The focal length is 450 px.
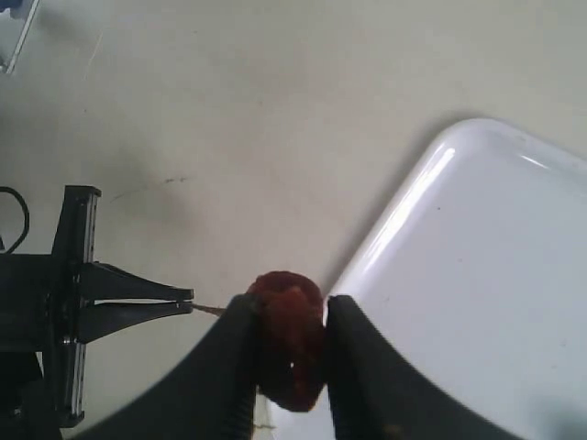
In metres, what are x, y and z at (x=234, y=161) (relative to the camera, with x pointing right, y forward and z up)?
(-0.055, 0.437, 0.038)

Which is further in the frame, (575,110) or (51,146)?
(51,146)

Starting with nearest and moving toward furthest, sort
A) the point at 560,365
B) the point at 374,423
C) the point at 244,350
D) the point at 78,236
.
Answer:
the point at 374,423 < the point at 244,350 < the point at 560,365 < the point at 78,236

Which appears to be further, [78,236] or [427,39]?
[427,39]

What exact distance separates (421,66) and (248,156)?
176 mm

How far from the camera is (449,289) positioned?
0.892 ft

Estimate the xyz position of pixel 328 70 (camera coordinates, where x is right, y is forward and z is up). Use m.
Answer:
(0.031, 0.380, 0.110)

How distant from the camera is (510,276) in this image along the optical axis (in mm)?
252

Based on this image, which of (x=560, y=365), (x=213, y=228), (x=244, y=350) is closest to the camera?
(x=244, y=350)

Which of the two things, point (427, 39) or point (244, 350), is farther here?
point (427, 39)

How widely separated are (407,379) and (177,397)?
1.51 inches

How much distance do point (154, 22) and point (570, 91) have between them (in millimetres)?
520

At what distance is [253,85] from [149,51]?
9.24 inches

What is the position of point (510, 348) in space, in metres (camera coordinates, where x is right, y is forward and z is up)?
(0.117, 0.244, -0.079)

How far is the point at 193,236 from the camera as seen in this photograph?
45.5 cm

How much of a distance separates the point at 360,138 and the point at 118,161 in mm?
378

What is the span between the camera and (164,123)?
539mm

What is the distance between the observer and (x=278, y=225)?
380mm

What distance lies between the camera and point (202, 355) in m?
0.085

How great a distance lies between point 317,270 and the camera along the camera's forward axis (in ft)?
1.123

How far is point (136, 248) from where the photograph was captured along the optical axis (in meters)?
0.523

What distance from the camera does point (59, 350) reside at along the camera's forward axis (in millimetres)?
248

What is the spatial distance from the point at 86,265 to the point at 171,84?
0.337 m
